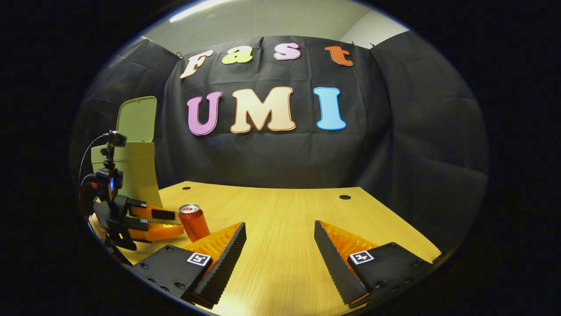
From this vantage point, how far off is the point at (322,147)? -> approximately 0.721 meters
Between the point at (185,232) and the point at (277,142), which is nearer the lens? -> the point at (185,232)
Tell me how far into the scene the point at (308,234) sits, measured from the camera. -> approximately 0.319 meters
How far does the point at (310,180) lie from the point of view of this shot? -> approximately 0.749 meters
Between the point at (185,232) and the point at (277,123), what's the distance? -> approximately 0.698 meters
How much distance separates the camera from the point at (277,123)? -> approximately 0.734 meters
